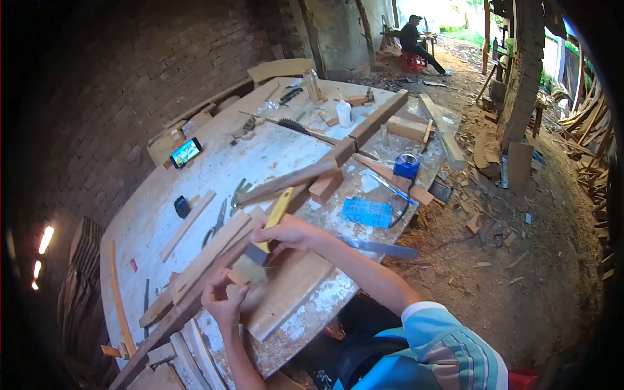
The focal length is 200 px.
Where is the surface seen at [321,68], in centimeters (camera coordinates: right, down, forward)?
(8.7, -196.1, 248.1)

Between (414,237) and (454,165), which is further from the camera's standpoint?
(414,237)

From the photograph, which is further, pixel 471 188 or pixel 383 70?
pixel 383 70

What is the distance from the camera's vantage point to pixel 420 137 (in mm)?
516

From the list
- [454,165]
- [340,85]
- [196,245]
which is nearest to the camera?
[454,165]

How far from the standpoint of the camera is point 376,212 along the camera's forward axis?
0.43 m

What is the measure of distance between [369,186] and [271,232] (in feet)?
0.92

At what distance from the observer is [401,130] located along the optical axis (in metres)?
0.54

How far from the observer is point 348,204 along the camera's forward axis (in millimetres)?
472

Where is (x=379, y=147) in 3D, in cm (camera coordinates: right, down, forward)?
(19.2, -16.2, 56.4)

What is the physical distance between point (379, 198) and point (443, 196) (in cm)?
24.2

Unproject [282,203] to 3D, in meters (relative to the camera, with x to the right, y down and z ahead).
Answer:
(-0.059, 0.004, 0.345)

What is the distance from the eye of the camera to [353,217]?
45.1 cm

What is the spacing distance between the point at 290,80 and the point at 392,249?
1.16 m

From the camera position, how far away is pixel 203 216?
0.57 meters

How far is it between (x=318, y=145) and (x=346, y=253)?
1.354 ft

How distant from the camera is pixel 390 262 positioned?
3.683ft

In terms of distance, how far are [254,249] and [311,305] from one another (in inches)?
6.26

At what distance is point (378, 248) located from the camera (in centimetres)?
38.9

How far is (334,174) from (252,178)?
28.3 cm

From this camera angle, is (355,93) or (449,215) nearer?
(355,93)

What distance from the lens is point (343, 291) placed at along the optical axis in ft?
1.19

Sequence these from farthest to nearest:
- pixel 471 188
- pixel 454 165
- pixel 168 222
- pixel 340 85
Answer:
pixel 471 188 > pixel 340 85 > pixel 168 222 > pixel 454 165
